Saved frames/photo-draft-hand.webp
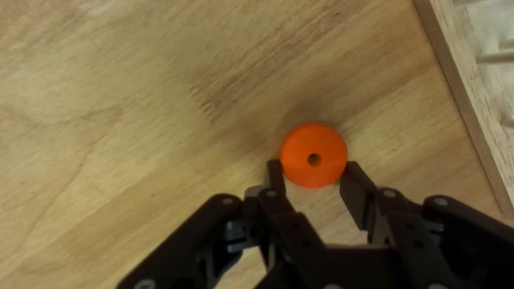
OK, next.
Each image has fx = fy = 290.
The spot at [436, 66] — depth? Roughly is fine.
about 7 inches
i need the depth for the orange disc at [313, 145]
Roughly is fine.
about 6 inches
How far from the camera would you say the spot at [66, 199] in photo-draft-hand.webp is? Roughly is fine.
about 6 inches
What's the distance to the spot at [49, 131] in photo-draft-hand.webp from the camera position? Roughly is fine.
about 6 inches
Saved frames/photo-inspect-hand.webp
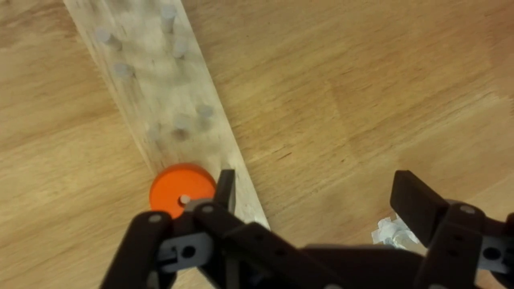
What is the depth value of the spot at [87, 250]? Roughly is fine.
about 7 inches
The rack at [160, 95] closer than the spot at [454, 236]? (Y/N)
N
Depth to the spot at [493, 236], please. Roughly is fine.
about 4 inches
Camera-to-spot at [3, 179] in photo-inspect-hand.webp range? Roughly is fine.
about 6 inches
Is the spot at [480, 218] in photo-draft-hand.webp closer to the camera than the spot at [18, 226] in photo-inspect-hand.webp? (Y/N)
Y
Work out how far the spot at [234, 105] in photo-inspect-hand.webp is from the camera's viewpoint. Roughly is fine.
about 7 inches
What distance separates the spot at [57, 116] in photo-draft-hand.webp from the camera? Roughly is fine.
about 6 inches
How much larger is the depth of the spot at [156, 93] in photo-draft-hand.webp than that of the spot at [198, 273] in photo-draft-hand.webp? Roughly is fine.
about 3 inches
